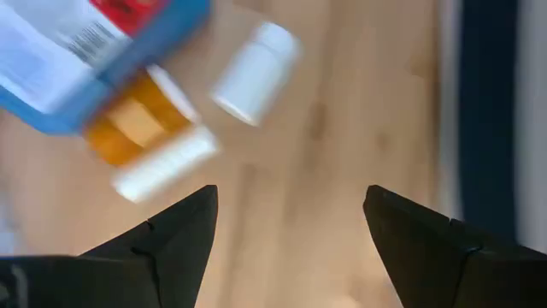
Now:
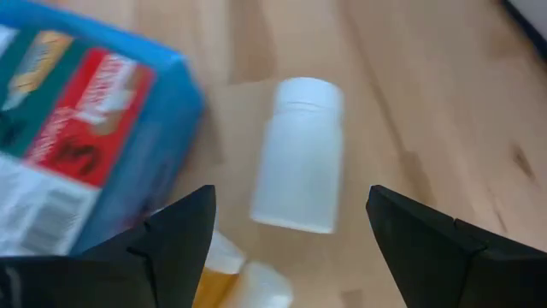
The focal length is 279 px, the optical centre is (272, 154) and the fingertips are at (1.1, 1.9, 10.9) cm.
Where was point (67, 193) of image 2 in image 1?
[106, 28]
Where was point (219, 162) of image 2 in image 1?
[203, 56]
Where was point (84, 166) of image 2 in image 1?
[122, 17]
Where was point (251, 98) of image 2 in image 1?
[244, 21]
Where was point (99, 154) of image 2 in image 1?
[136, 16]
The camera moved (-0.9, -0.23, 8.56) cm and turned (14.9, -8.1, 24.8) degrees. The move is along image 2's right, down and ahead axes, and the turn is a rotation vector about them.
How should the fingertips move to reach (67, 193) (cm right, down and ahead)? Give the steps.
In image 1: (106, 28)
Lens distortion: small
Without the rotation = (106, 28) rotated by (-14.9, 8.1, -24.8) degrees = (143, 174)
Shift in x = 143 - 67 = 76 px
Pixels from centre = 143 - 272 = -129 px
Depth = (focal length · move right - pixels from centre · move ahead) / shift = (279 · (-0.9) - (-129) · 8.56) / 76 = (-251.1 - (-1104.24)) / 76 = 853.14 / 76 = 11.2 cm
Right of the camera = (x - centre x) · depth / focal length = (67 - 272) · 11.2 / 279 = -8.2 cm
Down from the camera = (y - centre y) · depth / focal length = (193 - 154) · 11.2 / 279 = 1.6 cm
Offset = (right, down, depth) - fingertips = (-8.2, 1.6, 11.2) - (1.1, 1.9, 10.9) = (-9.3, -0.3, 0.3) cm
Would the fingertips close on that exact spot? no
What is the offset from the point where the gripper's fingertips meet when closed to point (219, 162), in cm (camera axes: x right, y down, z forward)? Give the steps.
In image 1: (203, 56)
Lens distortion: small
Without the rotation = (203, 56) rotated by (-14.9, 8.1, -24.8) degrees = (228, 159)
Shift in x = 228 - 219 = 9 px, too small to triangulate
Estimated depth ≈ 16.1 cm
Right of the camera = (x - centre x) · depth / focal length = (219 - 272) · 16.1 / 279 = -3.1 cm
Down from the camera = (y - centre y) · depth / focal length = (162 - 154) · 16.1 / 279 = 0.5 cm
Offset = (right, down, depth) - fingertips = (-3.1, 0.5, 16.1) - (1.1, 1.9, 10.9) = (-4.2, -1.4, 5.2) cm
Would the fingertips close on that exact spot? no
